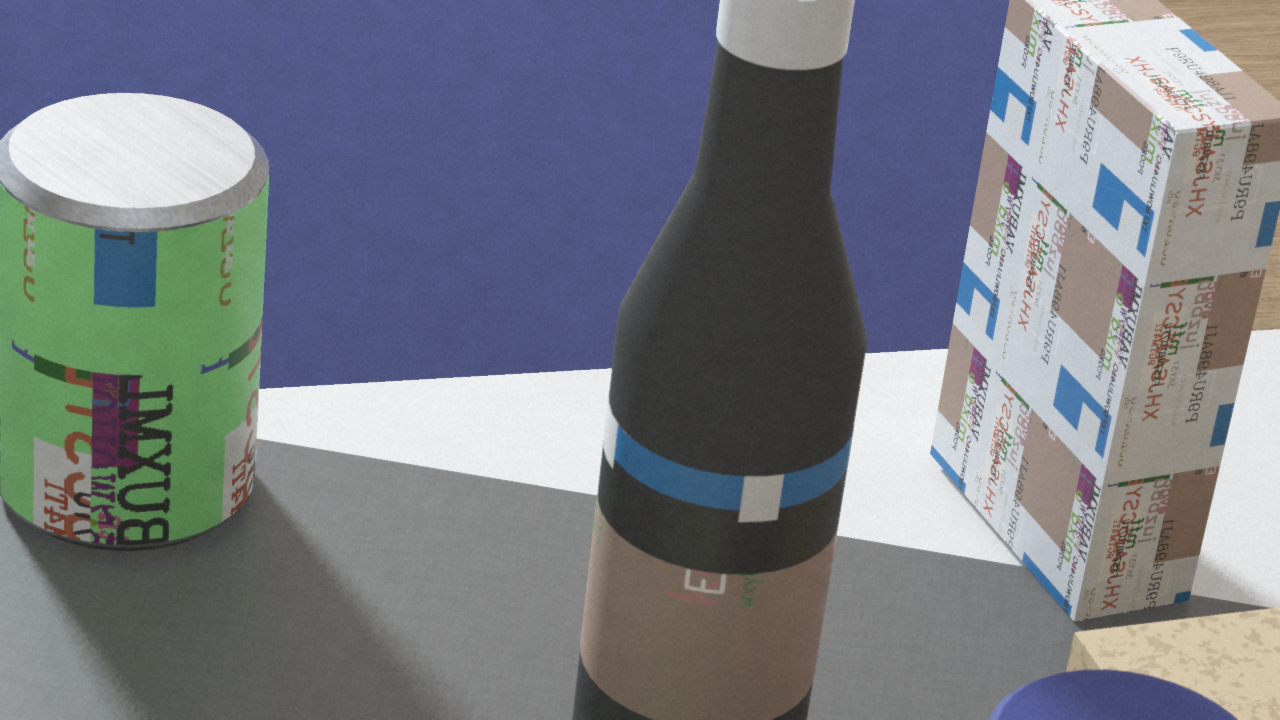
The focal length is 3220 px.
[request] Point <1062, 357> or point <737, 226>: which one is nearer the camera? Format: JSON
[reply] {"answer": "point <737, 226>"}
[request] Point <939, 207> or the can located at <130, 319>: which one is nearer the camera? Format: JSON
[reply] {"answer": "can located at <130, 319>"}
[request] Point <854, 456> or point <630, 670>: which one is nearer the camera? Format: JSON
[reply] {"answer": "point <630, 670>"}
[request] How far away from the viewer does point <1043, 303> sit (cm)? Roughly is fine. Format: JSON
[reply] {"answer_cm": 91}
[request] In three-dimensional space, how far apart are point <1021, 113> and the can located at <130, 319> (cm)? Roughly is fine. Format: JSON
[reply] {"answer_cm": 26}
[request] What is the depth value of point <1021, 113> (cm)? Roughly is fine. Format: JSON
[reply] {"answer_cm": 91}
